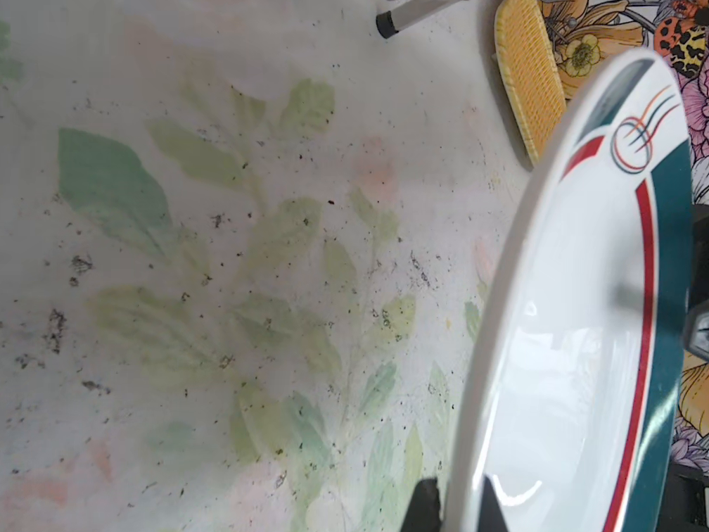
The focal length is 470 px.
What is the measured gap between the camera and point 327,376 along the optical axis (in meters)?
0.27

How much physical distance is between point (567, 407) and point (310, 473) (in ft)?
0.49

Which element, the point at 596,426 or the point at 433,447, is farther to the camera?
the point at 433,447

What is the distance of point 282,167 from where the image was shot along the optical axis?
10.22 inches

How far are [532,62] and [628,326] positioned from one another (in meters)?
0.50

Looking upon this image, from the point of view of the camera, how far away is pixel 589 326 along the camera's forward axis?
5.84 inches

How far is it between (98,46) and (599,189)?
190 millimetres

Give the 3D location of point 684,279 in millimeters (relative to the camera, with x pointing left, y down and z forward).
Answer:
(-153, 7, 193)

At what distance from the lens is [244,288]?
0.775 feet

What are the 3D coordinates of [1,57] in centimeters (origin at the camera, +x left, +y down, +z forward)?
(11.0, -6.4, 17.8)

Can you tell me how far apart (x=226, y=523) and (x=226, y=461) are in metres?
0.02

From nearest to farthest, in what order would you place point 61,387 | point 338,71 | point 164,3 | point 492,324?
point 492,324 → point 61,387 → point 164,3 → point 338,71

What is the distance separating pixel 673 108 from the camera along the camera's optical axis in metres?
0.14

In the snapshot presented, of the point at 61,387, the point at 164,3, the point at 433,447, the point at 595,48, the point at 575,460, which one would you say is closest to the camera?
the point at 575,460

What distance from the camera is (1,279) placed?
17.4 centimetres

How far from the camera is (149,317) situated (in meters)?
0.20

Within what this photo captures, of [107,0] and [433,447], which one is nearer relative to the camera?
[107,0]

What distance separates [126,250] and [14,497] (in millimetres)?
78

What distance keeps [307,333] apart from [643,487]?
0.17m

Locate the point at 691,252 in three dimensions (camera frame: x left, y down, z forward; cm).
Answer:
(-16.1, -0.6, 19.8)

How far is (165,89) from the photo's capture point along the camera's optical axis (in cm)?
21.7

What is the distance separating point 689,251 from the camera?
190 millimetres

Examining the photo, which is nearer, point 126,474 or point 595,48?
point 126,474
